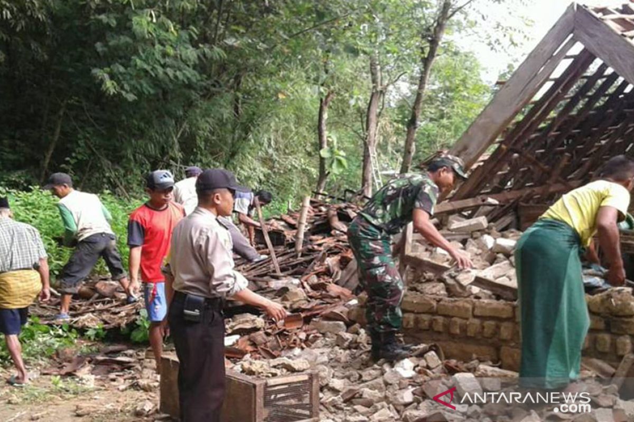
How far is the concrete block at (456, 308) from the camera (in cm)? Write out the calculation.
Endpoints: (436, 308), (472, 309)
Real span ≈ 31.5 cm
Span in the image = √((472 − 436)² + (309 − 308)²) = 36 px
Focal length ≈ 650 px
Depth = focal length × real span ÷ span in the image = 650 × 31.5 ÷ 36 = 568.8 cm
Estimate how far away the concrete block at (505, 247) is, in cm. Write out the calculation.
Endpoints: (493, 243), (514, 248)
Real span ≈ 22.6 cm
Span in the image = √((514 − 493)² + (248 − 243)²) = 22 px
Depth = focal length × real span ÷ span in the image = 650 × 22.6 ÷ 22 = 667.7 cm
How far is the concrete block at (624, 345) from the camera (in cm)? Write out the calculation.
Endpoints: (624, 335), (624, 355)
Real span ≈ 14.9 cm
Span in the image = 355 − 335 = 20 px
Depth = focal length × real span ÷ span in the image = 650 × 14.9 ÷ 20 = 484.2 cm
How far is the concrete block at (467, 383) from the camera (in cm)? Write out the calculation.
Endpoints: (454, 385), (480, 385)
Real span ≈ 18.8 cm
Span in the image = 480 − 454 = 26 px
Depth = focal length × real span ÷ span in the image = 650 × 18.8 ÷ 26 = 470.0 cm
